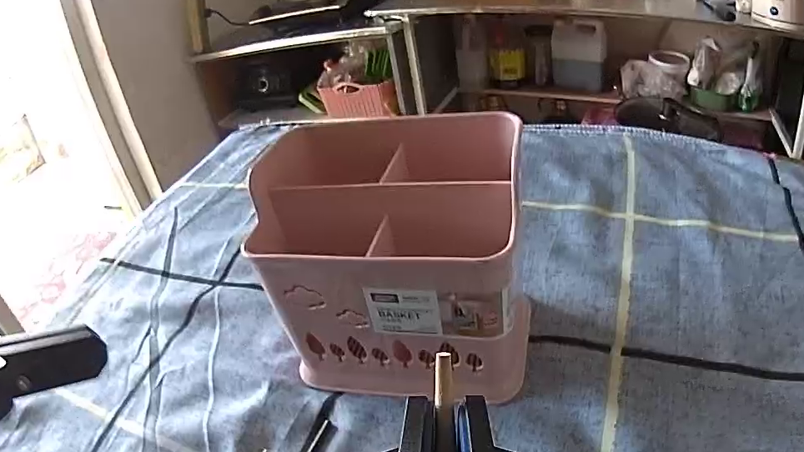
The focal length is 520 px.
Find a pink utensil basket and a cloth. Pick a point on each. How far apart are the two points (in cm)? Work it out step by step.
Pink utensil basket: pixel (384, 260), depth ≈ 24.3 cm
Cloth: pixel (714, 365), depth ≈ 29.0 cm
Difference in the image plane ≈ 20.9 cm
Depth difference = 29.0 - 24.3 = 4.7 cm
Distance = √(difference in the image plane² + depth difference²) = √(20.9² + 4.7²) = 21.4 cm
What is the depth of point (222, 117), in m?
1.569
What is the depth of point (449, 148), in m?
0.297
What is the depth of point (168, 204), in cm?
55.7
